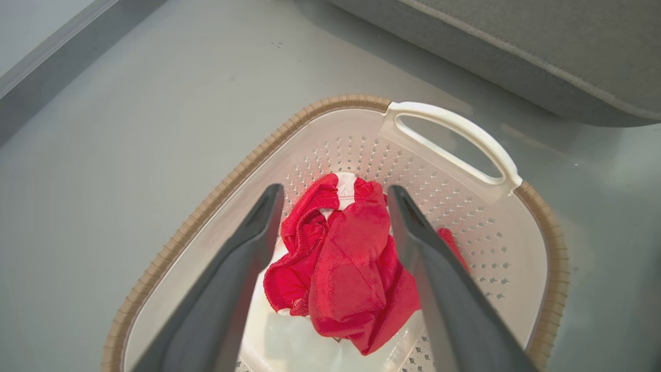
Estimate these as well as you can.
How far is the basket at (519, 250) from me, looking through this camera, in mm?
I'd say 183 millimeters.

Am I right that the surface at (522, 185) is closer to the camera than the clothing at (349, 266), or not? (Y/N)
Y.

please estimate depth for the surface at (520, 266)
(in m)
Roughly 0.180 meters from the viewpoint.

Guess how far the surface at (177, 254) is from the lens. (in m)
Looks like 0.177 meters.

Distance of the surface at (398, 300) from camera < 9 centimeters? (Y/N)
N.

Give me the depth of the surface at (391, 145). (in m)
Roughly 0.243 meters.

